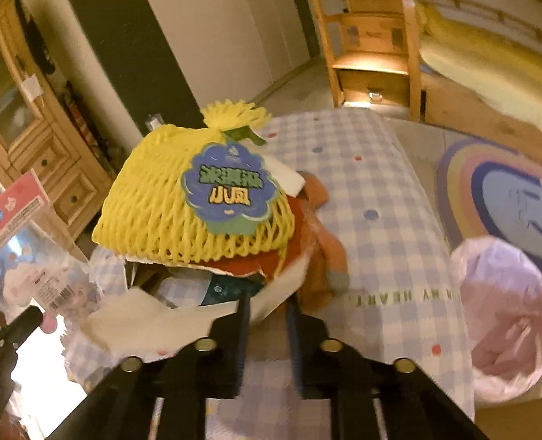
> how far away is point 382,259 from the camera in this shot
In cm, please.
Around 19.6 cm
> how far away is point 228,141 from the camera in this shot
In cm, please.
Around 17.0 cm
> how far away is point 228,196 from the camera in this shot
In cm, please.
Around 15.7 cm
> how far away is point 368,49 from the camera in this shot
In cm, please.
Around 114.1 cm
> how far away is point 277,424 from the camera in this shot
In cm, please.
Around 12.6 cm
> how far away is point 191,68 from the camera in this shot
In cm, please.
Around 109.6 cm
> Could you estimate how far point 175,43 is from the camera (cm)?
Around 95.1 cm
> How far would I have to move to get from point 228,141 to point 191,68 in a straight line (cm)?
Around 127.0 cm
